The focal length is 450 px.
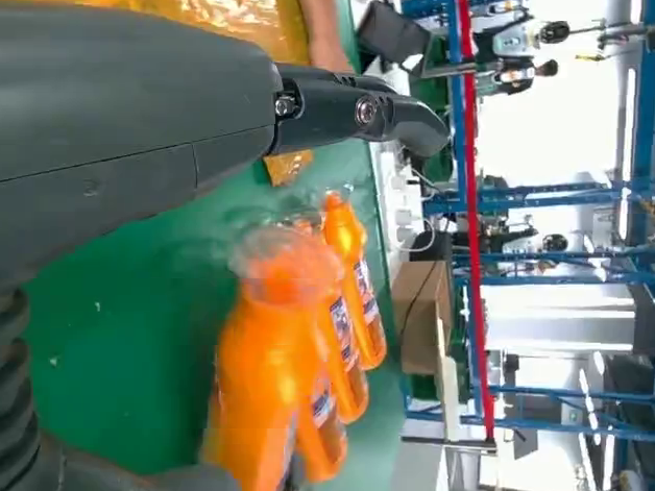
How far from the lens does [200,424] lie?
40.5 cm

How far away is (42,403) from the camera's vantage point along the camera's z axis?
269mm

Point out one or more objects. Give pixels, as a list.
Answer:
- bottles (300, 359)

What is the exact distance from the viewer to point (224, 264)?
44.8 cm

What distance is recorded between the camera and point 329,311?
533mm

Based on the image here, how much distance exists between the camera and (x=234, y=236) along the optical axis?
46.5 cm
